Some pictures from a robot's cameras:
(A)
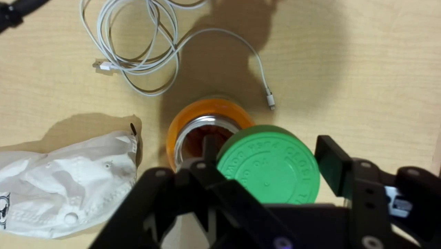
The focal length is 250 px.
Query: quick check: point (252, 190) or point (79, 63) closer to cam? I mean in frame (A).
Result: point (252, 190)
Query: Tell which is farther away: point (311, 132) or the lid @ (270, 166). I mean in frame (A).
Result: point (311, 132)
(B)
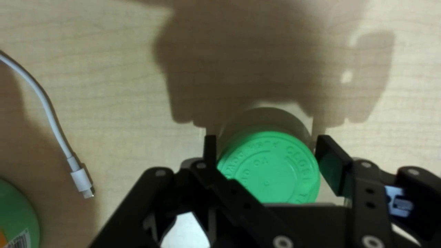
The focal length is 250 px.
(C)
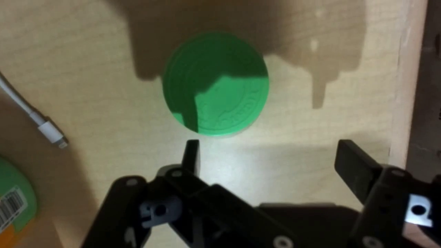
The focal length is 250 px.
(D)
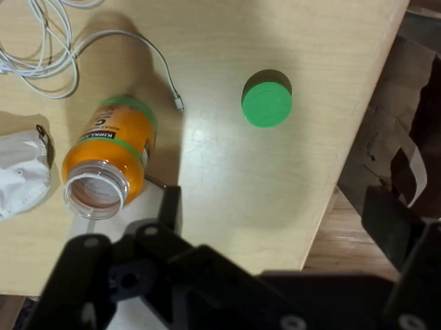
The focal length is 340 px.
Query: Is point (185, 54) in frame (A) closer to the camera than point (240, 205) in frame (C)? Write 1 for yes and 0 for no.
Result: 0
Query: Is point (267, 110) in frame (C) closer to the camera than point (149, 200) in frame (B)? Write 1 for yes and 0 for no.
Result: 0
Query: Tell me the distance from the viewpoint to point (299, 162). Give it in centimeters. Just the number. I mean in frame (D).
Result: 55.1
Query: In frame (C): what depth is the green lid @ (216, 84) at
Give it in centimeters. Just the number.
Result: 16.6
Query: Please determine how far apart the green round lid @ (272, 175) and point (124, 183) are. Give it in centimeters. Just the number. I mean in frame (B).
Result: 10.7
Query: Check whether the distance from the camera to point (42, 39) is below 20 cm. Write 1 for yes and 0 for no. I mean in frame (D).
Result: 0
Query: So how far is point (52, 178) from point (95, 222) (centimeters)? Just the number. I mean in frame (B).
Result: 4.4
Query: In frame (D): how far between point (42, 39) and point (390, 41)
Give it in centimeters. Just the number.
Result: 45.1
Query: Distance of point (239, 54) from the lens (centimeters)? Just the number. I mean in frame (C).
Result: 15.9
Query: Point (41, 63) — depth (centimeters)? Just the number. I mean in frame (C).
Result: 17.2
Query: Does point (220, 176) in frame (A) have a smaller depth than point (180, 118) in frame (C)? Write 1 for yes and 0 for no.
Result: 1
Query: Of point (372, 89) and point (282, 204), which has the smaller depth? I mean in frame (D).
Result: point (372, 89)
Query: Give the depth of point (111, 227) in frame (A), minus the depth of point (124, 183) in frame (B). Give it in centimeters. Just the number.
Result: -10.2
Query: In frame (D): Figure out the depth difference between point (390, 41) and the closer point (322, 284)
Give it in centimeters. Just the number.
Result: 35.8
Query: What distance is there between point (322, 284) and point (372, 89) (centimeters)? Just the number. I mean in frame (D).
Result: 46.2
